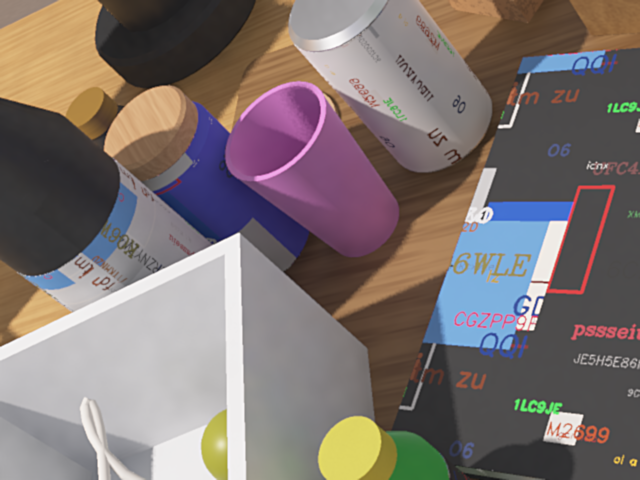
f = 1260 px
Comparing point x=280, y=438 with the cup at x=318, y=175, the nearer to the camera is point x=280, y=438.
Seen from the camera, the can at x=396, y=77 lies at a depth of 66.8 centimetres.
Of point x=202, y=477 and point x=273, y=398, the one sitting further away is point x=202, y=477.
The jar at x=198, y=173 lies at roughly 68.6 centimetres from the camera.
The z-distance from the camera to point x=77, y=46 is 105.0 centimetres.
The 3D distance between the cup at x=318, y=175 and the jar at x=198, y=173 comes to 6.8 centimetres.
